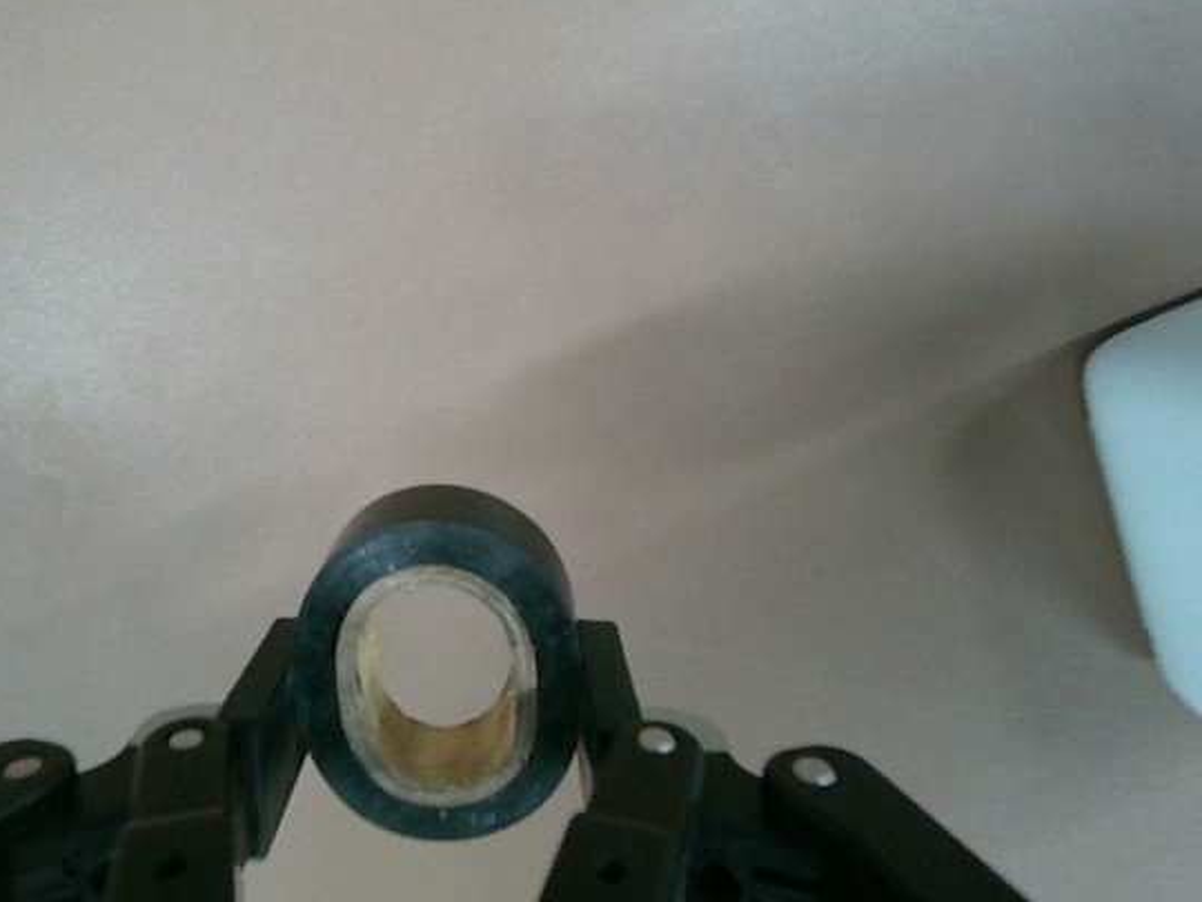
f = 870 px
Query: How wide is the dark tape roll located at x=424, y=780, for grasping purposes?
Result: 0.045 m
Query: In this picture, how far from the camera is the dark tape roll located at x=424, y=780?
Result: 0.141 m
